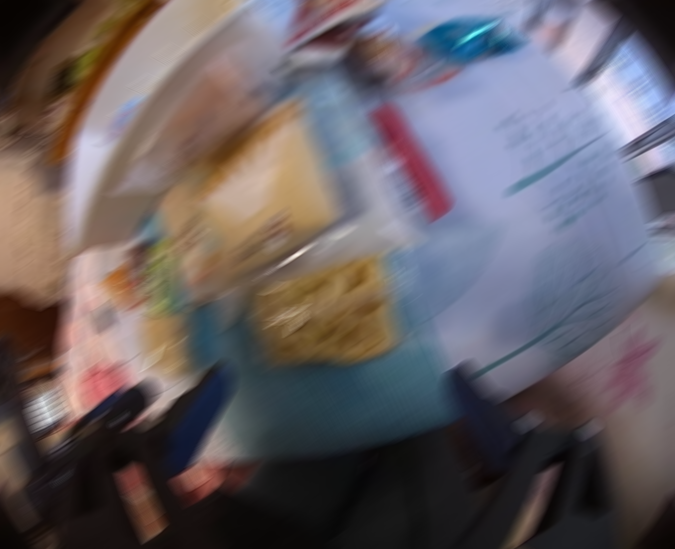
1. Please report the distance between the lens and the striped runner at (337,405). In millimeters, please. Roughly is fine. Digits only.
189
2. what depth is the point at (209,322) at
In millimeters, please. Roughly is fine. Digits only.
220
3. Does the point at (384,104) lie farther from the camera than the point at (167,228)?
no
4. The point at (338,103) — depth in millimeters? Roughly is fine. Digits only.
159
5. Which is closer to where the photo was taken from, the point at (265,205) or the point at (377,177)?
point at (265,205)
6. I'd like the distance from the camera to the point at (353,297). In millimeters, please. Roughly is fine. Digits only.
147
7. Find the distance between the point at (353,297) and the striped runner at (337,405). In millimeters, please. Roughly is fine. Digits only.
96
